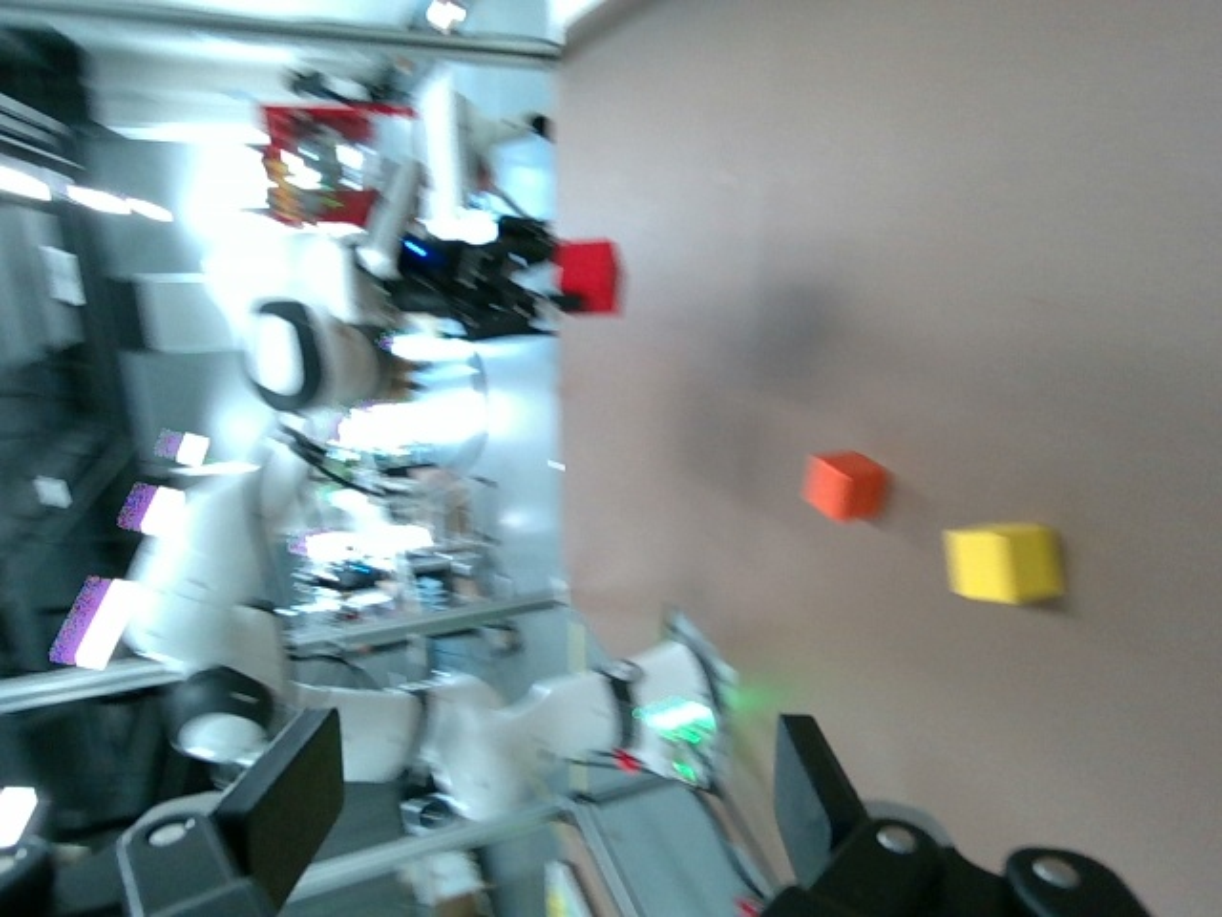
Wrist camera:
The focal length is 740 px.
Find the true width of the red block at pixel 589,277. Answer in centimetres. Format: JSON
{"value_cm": 5.6}
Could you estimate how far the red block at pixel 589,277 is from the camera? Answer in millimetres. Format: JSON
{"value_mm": 633}
